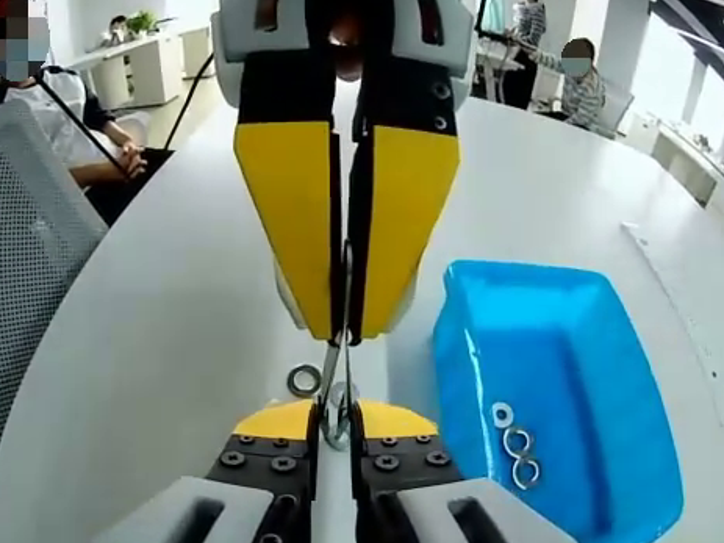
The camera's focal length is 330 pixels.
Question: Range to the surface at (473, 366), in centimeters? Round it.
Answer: 13

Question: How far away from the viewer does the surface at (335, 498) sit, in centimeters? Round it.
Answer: 13

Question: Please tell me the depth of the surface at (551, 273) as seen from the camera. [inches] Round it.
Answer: 7

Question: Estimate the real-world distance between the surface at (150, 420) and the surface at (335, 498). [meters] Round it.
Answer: 0.10

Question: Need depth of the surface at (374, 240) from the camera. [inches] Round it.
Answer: 3

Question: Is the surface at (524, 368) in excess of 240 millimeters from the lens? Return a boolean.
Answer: False

